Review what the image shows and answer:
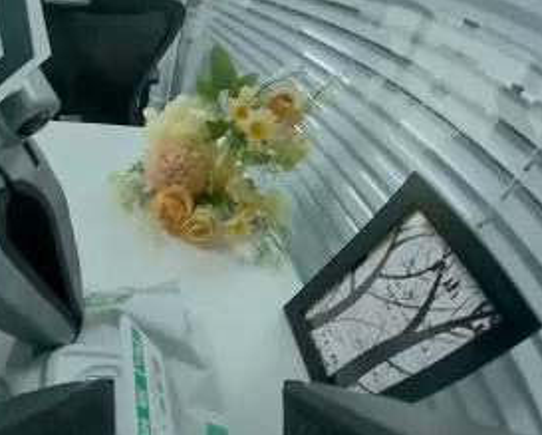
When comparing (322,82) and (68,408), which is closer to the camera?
(68,408)

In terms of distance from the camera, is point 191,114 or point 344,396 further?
point 191,114

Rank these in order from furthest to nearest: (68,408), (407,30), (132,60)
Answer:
(132,60) → (407,30) → (68,408)

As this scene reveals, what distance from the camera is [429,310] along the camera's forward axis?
173 millimetres

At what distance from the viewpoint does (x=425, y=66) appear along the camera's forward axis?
23.2 centimetres

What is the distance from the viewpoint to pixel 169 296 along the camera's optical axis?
19.0 centimetres

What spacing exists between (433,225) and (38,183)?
0.229 m

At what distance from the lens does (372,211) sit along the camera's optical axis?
0.283m

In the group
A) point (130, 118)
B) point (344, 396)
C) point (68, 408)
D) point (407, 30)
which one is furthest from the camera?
point (130, 118)

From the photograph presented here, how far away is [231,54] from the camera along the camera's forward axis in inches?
22.27

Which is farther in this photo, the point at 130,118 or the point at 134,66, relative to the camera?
the point at 130,118

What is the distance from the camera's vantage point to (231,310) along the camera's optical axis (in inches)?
9.67

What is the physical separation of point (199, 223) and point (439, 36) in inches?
10.33

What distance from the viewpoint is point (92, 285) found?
20.7 centimetres

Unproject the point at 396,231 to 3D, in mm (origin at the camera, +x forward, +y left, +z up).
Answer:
(202, -84, -9)

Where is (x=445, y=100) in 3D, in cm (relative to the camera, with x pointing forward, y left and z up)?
(22.1, -13.7, 8.9)

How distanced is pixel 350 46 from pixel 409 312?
0.868 feet

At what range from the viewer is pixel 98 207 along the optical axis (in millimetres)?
273

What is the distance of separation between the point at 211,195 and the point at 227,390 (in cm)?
18.2

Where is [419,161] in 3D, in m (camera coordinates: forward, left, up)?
(0.244, -0.123, 0.045)

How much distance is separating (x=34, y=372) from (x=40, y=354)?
0.011 meters

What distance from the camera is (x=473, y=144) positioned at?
0.672ft

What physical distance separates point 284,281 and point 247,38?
17.28 inches
